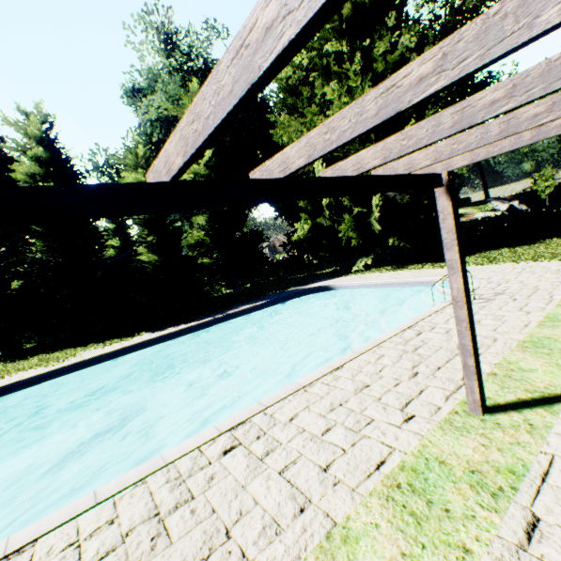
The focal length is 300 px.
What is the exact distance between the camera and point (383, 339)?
6.98 metres

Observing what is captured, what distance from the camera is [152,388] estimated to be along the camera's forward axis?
13384mm

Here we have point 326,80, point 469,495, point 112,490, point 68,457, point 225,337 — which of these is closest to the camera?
point 469,495

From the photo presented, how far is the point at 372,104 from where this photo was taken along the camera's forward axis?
4.87ft

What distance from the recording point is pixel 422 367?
17.4 ft

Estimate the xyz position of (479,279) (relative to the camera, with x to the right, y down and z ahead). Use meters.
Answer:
(7.49, -0.03, 11.15)

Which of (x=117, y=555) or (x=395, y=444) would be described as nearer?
(x=117, y=555)

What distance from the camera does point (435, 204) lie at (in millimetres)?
19562

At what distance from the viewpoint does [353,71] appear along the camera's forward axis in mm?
19895

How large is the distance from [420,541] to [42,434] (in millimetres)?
13705

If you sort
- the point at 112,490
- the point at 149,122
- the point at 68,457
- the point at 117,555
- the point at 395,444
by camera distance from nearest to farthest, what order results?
the point at 117,555 → the point at 395,444 → the point at 112,490 → the point at 68,457 → the point at 149,122

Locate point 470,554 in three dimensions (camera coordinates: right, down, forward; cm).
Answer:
(144, 208, 222)

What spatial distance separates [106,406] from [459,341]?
13.5 meters

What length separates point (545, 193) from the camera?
3530 centimetres

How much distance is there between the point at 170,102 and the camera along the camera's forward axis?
1092 inches

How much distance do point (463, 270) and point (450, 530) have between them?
2605 millimetres

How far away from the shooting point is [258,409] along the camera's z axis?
16.5 feet

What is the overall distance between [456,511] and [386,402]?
190cm

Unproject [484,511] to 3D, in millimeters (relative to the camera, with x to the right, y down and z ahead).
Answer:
(1755, 1988, 2517)

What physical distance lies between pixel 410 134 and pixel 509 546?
316 centimetres

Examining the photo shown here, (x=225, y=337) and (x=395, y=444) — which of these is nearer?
(x=395, y=444)

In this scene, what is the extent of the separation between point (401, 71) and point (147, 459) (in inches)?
424

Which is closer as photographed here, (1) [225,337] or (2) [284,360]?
(2) [284,360]
